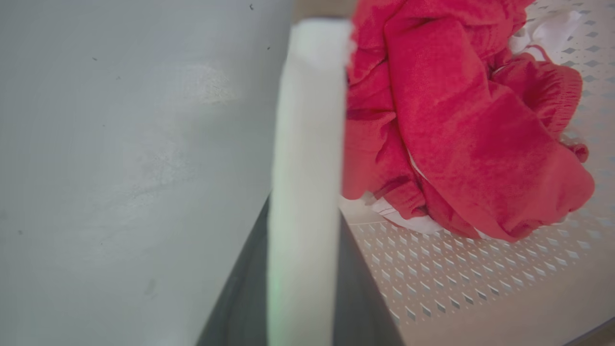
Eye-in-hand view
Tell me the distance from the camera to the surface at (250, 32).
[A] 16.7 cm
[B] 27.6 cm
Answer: A
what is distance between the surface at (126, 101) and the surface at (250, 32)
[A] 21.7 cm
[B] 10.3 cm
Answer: B
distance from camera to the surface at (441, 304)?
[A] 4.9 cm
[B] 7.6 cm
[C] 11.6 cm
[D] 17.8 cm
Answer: D
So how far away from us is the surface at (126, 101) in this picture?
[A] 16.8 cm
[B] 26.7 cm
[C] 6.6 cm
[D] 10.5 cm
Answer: A
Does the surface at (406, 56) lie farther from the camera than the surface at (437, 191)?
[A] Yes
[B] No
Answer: B
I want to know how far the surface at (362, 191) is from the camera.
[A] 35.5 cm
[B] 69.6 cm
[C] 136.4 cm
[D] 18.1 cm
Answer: D
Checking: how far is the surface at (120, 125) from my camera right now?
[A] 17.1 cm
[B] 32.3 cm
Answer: A
